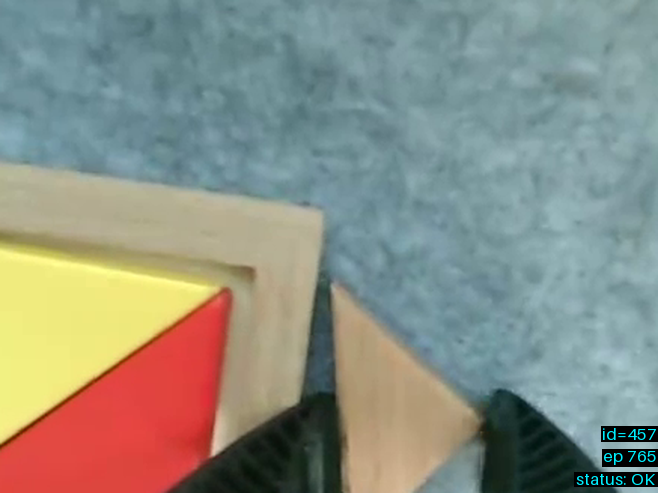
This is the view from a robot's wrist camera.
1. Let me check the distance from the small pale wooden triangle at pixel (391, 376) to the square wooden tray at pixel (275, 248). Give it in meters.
0.029
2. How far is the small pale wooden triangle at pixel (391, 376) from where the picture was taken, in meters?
0.113
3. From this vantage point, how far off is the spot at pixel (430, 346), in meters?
0.118
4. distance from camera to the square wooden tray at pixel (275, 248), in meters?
0.108
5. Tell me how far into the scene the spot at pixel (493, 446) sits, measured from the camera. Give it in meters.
0.106
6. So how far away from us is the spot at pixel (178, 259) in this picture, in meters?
0.111
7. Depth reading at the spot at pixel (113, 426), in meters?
0.114
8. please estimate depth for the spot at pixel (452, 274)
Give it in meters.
0.115
